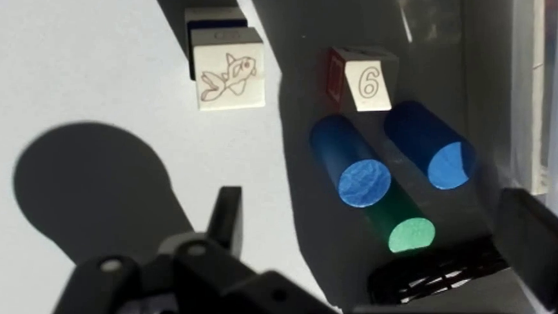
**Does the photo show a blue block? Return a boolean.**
True

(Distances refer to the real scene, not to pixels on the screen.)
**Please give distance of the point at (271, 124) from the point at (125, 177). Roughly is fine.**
It's about 4 inches.

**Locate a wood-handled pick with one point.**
The camera can't see the wood-handled pick from here.

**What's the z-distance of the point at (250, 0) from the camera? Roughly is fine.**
Close to 10 inches.

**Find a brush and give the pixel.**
I can't spot any brush.

